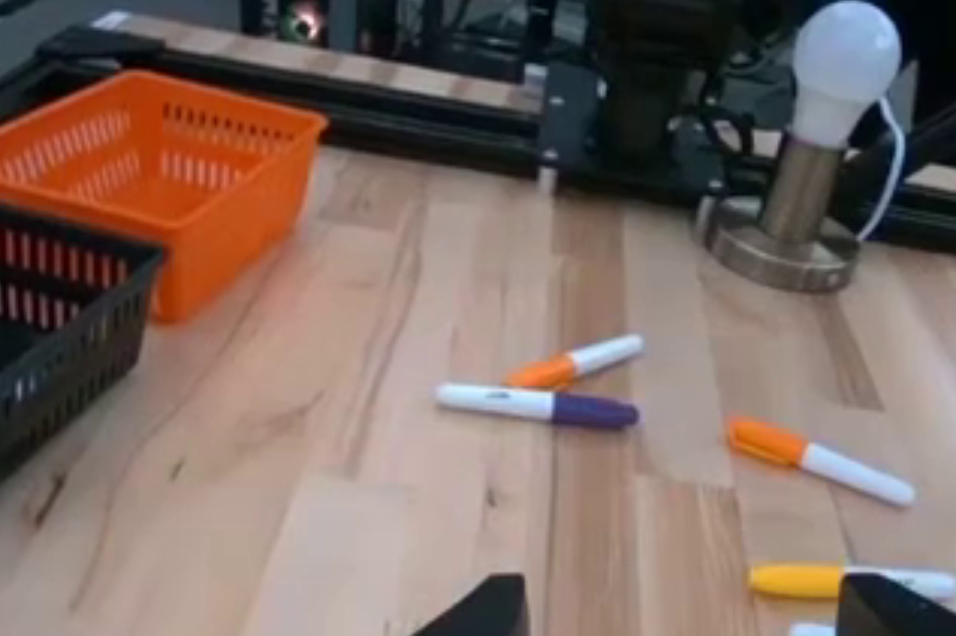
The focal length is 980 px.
**Compute the depth of the round white bulb in camera coordinates. (Unit: centimeters) Just the number.**
52.2

**Compute the depth of the purple-capped marker at 541,405 in camera coordinates. (Unit: centimeters) Just the number.**
42.6

**Compute the depth of the yellow-capped marker at 782,580 in camera coordinates. (Unit: centimeters) Just the number.**
36.8

**how long the round white bulb is (centimeters)? Just the number.**
7.6

**In the real world, how wide is the round white bulb (centimeters)? Just the number.**
5.4

**how far apart the yellow-capped marker at 782,580 and the round white bulb at 848,37
(Unit: centimeters) Just the number.**
31.8

